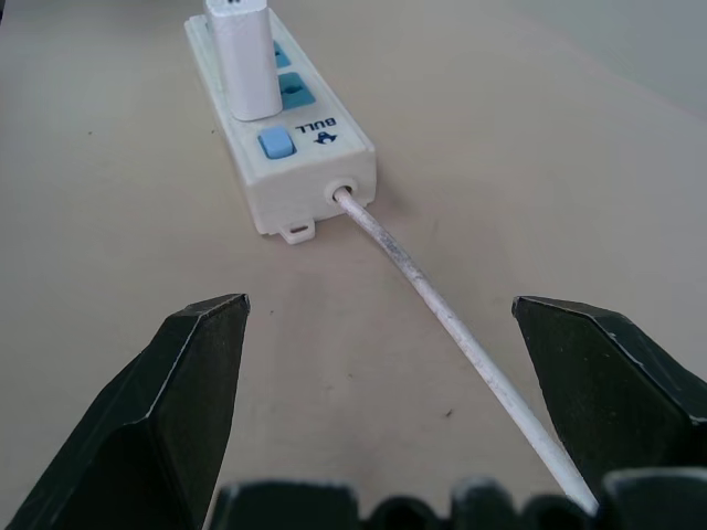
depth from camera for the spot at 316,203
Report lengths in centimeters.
About 19.8 cm from the camera.

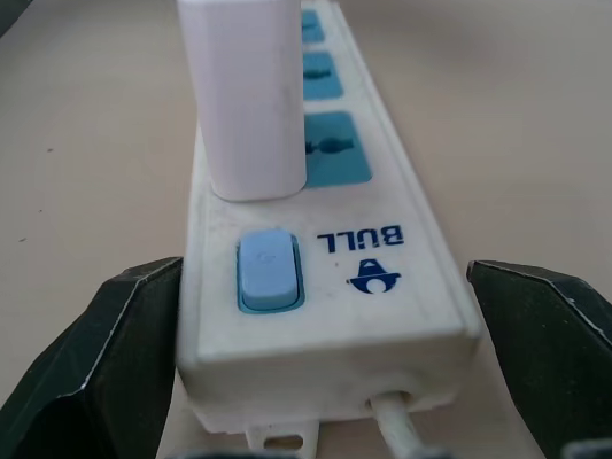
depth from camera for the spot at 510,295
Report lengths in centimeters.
About 8.7 cm from the camera.

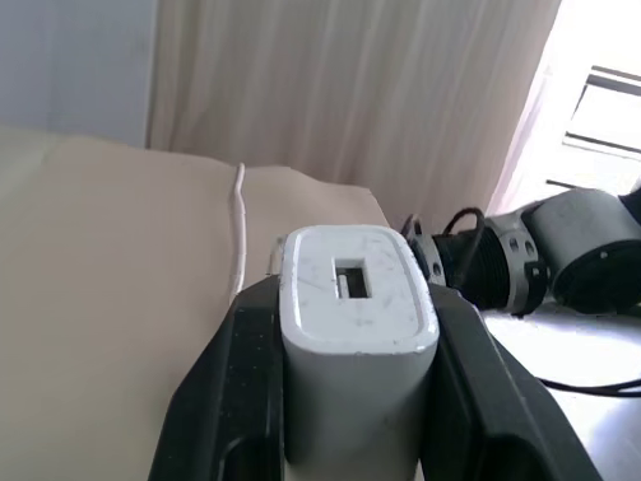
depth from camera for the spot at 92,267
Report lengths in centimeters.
About 38.7 cm from the camera.

